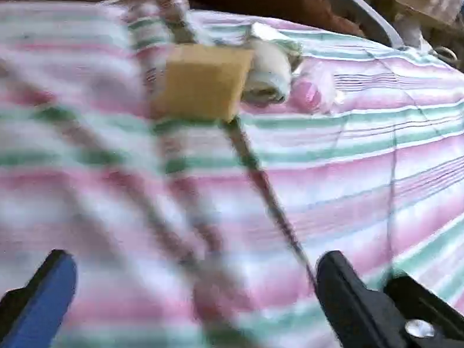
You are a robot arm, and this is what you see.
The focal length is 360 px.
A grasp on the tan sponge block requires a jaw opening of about 2.6 inches.
